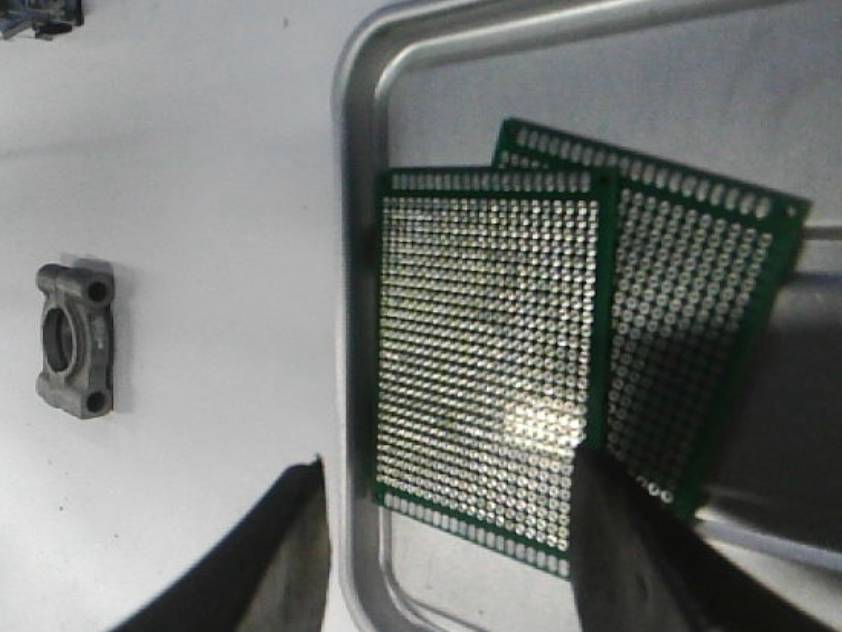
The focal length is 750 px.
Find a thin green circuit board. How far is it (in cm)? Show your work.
Location: (496, 259)
Endpoints: (491, 548), (498, 172)
Span in the image = √((498 − 491)² + (548 − 172)²) = 376 px
Physical span ≈ 8.0 cm
Distance from the camera = focal length × physical span / span in the image = 750 × 8.0 / 376 = 16.0 cm
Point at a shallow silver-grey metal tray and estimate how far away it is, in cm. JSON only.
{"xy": [776, 75], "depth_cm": 12.0}
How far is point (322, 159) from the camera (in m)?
0.194
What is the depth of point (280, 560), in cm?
8.8
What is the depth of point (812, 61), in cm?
11.6
